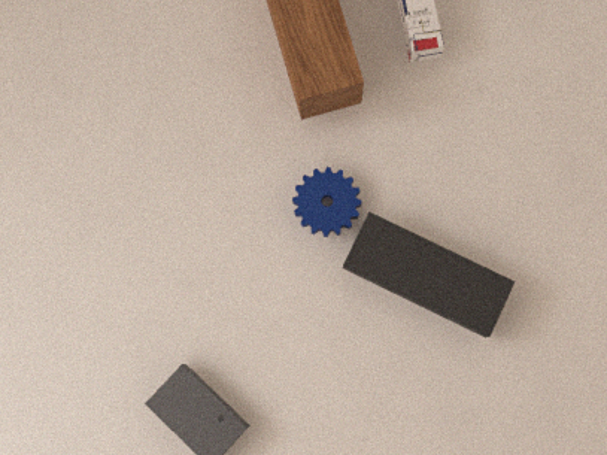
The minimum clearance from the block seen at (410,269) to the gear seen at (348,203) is 0.6cm.
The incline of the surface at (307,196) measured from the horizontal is 1°.
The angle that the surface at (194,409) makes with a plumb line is 90°.
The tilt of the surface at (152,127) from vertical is 90°.
